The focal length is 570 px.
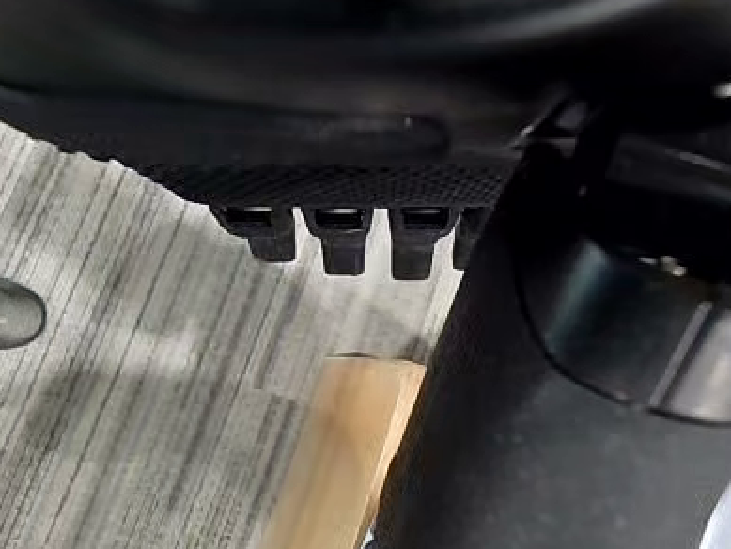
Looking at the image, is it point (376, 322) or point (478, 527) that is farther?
point (376, 322)

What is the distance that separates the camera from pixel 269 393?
585 mm

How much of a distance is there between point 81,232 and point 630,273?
559 millimetres

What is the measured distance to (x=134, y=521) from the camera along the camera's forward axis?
1.737ft

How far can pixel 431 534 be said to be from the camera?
2.68 inches

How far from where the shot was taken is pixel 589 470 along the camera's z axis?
59 millimetres

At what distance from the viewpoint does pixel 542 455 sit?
0.06 metres

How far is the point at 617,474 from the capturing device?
0.192 feet

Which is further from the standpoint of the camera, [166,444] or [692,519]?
[166,444]

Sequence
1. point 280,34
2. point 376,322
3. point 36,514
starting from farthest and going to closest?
point 376,322 → point 36,514 → point 280,34

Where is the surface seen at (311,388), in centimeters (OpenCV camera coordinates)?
(-5.8, 12.3, 60.3)

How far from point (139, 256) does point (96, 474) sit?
20.5 centimetres

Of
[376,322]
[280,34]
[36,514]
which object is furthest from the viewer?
[376,322]

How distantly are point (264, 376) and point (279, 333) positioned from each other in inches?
1.85

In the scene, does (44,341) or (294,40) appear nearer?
(294,40)

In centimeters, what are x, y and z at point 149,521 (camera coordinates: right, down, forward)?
(-20.5, 23.5, 53.4)

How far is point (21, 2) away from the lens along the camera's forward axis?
0.05 metres

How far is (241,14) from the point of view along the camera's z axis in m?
0.05

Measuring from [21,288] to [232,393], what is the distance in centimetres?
20.7

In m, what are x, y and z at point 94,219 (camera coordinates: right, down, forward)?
(-0.249, -0.050, 0.538)

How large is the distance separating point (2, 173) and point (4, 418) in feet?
0.70

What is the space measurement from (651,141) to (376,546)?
0.205 ft

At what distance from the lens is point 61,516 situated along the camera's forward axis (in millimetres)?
510
